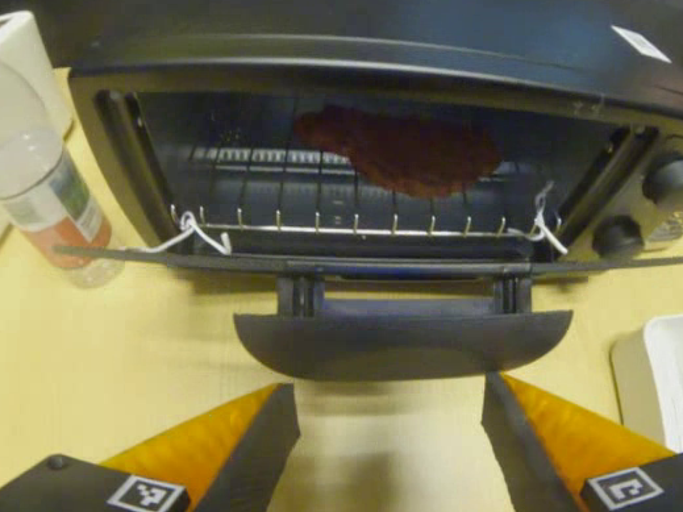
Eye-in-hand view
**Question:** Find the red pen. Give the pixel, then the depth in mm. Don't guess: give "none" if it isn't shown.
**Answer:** none

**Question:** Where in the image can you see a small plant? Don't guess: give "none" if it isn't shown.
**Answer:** none

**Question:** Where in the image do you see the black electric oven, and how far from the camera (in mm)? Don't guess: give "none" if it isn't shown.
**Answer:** x=378, y=82, 126 millimetres

